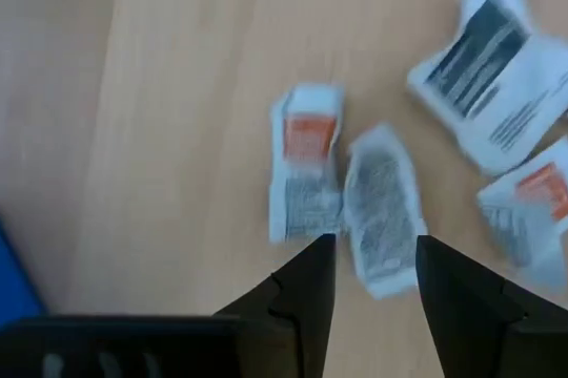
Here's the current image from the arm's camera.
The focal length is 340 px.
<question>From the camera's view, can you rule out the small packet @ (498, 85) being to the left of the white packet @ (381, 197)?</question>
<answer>yes</answer>
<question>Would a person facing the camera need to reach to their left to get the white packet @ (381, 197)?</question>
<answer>yes</answer>
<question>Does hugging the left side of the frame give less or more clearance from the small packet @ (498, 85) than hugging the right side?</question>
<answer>more</answer>
